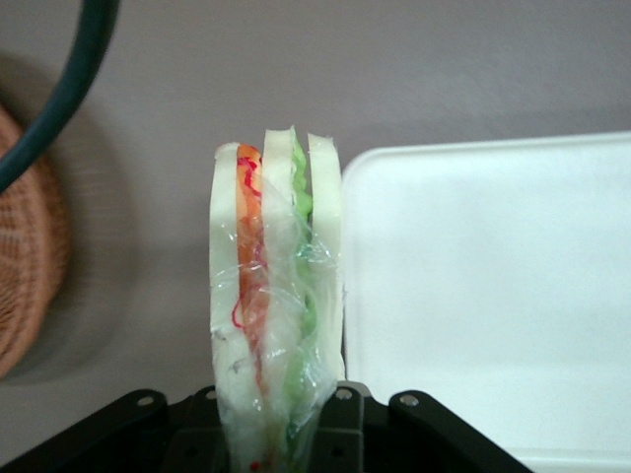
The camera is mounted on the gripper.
**Question:** I want to know how far the spot at column 131, row 240 is from the spot at column 526, row 186. Use centimetres.
**Answer:** 31.4 centimetres

**Question:** Where along the depth axis is the spot at column 376, row 294, counting from the camera in centimetres?
**Answer:** 30.2 centimetres

**Question:** Based on this photo, what's the distance between the spot at column 275, row 103 and the spot at column 376, row 294 in centimetres?
**Answer:** 16.6 centimetres

**Question:** Am I right that the spot at column 316, row 425 is closer to the camera than the spot at column 526, row 186, or not?
**Answer:** Yes

